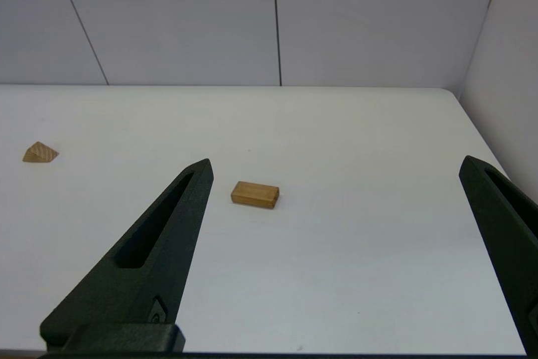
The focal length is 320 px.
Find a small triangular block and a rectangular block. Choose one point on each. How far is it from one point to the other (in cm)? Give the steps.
Small triangular block: pixel (40, 153), depth ≈ 49.7 cm
Rectangular block: pixel (257, 195), depth ≈ 41.1 cm
Offset across the image ≈ 35.7 cm
Depth offset = 49.7 - 41.1 = 8.6 cm
Distance = sqrt(offset across the image^2 + depth offset^2) = sqrt(35.7^2 + 8.6^2) = 36.7 cm
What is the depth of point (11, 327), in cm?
29.5
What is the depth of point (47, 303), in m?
0.312
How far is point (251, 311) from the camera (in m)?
0.302
